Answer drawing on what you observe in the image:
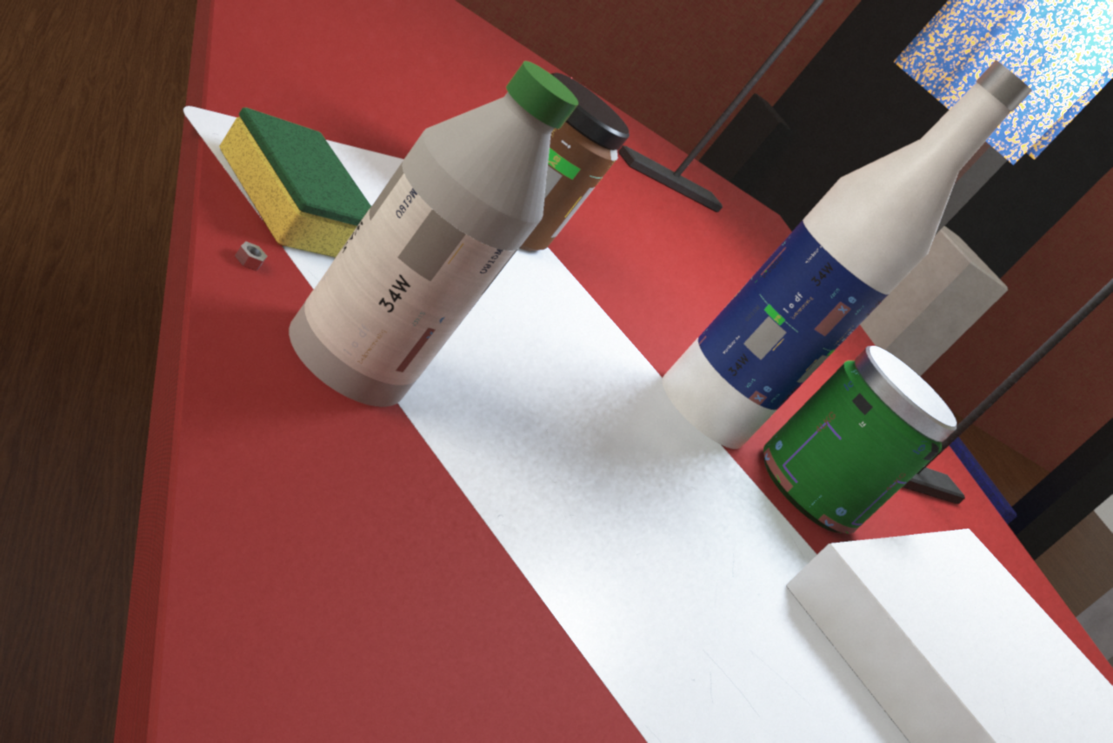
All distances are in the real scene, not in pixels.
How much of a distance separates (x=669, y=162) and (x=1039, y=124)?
1.645 feet

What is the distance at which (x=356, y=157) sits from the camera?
2.511ft

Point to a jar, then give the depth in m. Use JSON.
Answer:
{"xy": [857, 440], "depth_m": 0.761}

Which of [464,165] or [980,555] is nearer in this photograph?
[464,165]

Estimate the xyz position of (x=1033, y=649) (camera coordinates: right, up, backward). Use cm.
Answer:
(31.9, -18.6, -75.5)

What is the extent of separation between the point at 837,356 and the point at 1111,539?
4505mm

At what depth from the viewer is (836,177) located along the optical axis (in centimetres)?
306.6

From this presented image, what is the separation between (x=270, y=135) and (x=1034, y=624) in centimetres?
60.8

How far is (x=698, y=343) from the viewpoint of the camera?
0.79 metres

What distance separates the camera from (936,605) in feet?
2.30

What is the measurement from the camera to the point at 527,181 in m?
0.50

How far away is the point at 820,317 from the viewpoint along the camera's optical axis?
2.434 ft

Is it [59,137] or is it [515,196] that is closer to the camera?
[515,196]

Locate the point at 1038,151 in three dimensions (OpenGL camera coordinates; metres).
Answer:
(0.427, 0.195, -1.002)

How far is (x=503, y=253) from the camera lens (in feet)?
1.68

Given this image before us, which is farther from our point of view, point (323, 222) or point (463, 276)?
point (323, 222)

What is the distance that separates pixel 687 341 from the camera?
3.008ft

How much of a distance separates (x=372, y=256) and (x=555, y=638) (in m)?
0.19
